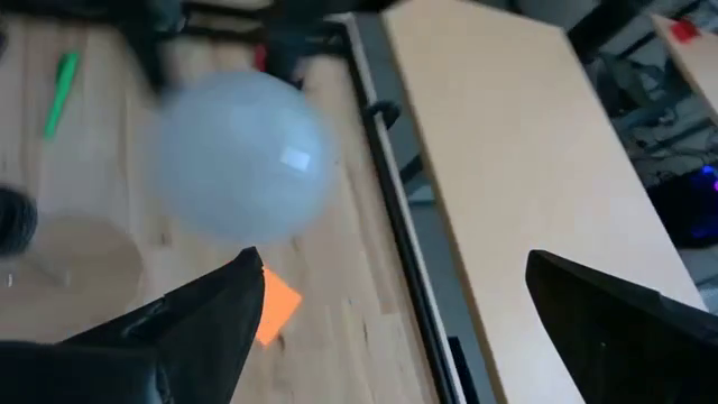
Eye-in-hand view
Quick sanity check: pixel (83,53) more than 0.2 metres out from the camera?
Yes
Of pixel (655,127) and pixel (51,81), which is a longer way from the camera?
pixel (655,127)
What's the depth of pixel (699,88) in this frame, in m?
1.574
